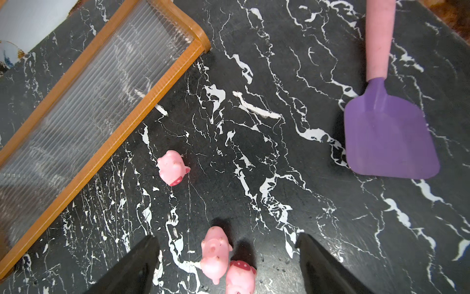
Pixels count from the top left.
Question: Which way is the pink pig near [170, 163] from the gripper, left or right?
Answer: left

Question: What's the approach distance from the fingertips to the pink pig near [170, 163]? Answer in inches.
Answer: roughly 4.6 in

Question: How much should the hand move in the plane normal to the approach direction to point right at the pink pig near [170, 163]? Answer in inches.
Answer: left: 3.0 in / down: 0.8 in

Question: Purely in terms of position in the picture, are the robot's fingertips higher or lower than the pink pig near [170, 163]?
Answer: lower

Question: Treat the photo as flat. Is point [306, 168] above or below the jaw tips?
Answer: above

